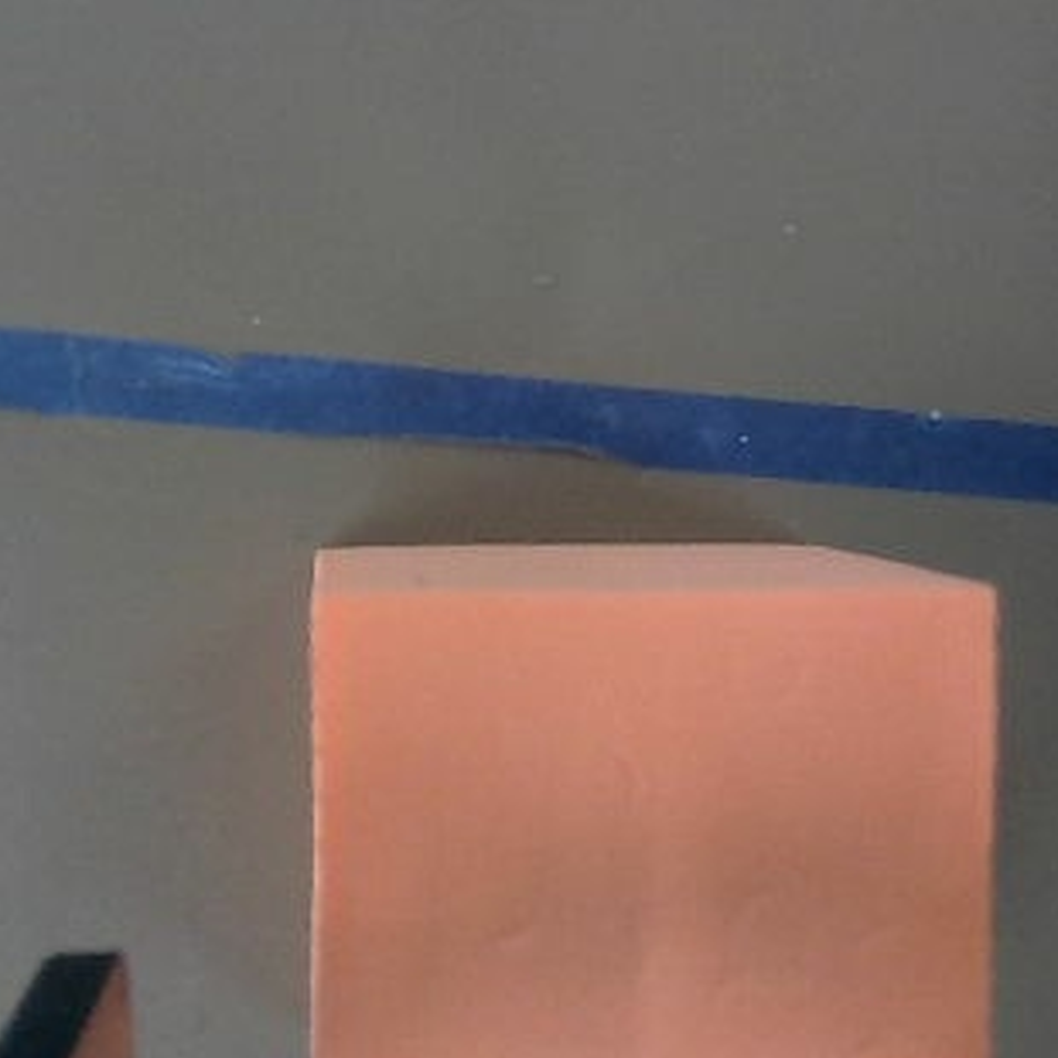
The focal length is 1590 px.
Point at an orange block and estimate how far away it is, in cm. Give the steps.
Position in the image: (656, 851)
Edges: (315, 885), (991, 885)
Apparent size = 991 - 315 = 676 px
Physical size: about 5.9 cm
Depth = focal length * physical size / apparent size = 1590 * 5.9 / 676 = 13.9 cm
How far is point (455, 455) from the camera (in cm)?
19.6
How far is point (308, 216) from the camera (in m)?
0.195
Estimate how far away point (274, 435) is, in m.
0.195
